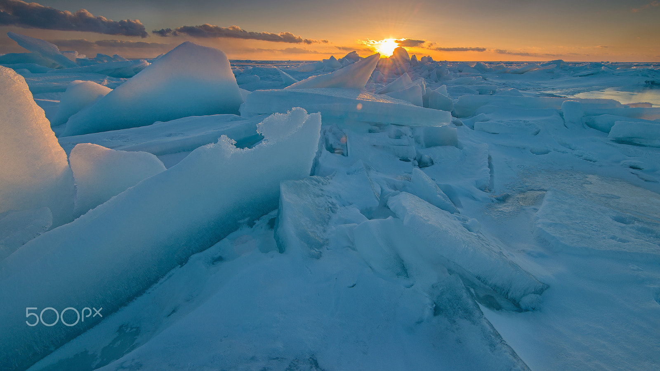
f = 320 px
How far does the point at [226, 214] lie from the point of view of this shot, in centimetres?

Approximately 169 cm.

Say which is nearer to the lens: the ice chunk at [344, 106] or the point at [106, 220].

It's the point at [106, 220].

Which is closer: the point at [558, 301], the point at [115, 107]?

The point at [558, 301] is nearer the lens.

Length of the straight line joining the point at [115, 107] and the ice chunk at [344, 106], in centimetres?

Estimated: 232 cm.

Next, the distance between the point at [226, 214] and the point at [106, 220]. Use centimetres.

Roughly 52 cm in a straight line.

